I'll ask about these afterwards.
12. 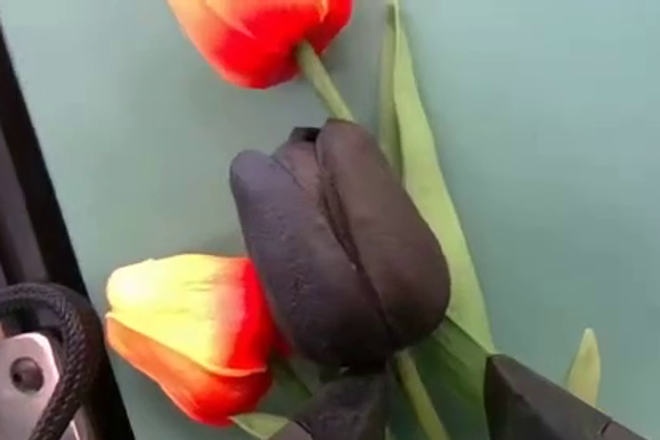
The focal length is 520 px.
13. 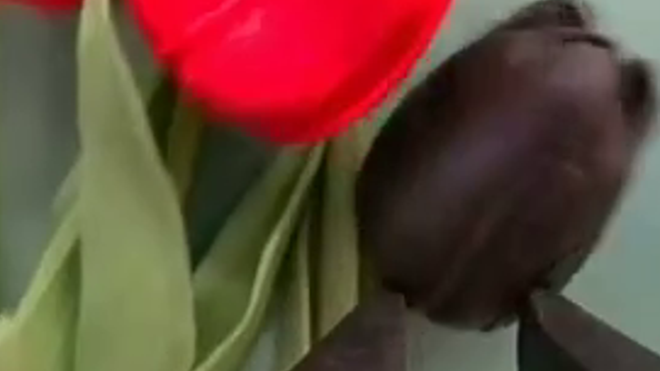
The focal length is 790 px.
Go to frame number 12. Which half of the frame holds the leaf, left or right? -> Right.
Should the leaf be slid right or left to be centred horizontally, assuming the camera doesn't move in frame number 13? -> Right.
